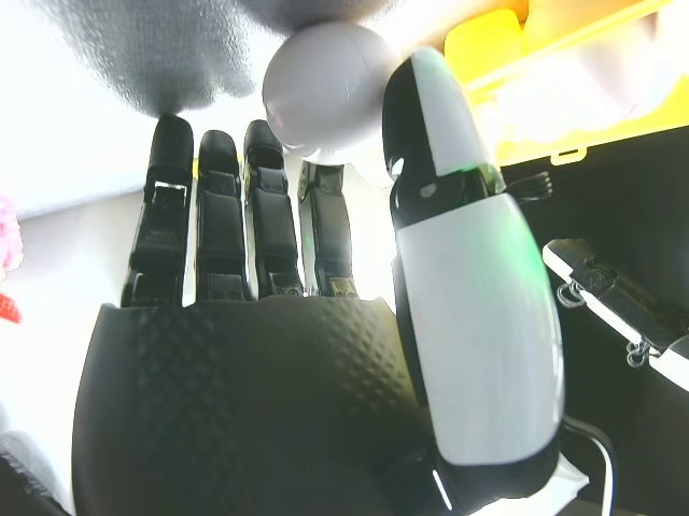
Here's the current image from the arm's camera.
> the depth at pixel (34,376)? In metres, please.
~0.284m.
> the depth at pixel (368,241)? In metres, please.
~0.406m.
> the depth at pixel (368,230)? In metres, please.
~0.405m.
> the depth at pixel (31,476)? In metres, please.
~0.303m.
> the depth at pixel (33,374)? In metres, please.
~0.284m.
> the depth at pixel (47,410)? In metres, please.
~0.294m.
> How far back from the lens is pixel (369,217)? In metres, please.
~0.404m.
